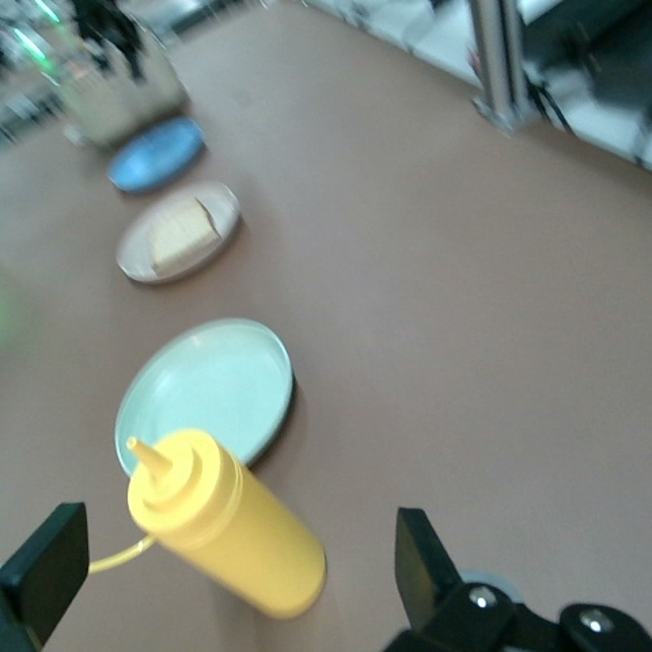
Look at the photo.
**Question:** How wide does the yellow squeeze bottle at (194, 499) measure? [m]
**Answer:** Approximately 0.06 m.

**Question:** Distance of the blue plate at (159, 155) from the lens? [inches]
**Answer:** Approximately 42 in.

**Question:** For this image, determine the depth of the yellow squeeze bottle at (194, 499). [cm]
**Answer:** Approximately 27 cm.

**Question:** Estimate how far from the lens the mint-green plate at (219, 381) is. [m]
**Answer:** Approximately 0.56 m.

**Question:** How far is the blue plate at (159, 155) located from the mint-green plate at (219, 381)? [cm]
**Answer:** Approximately 67 cm.

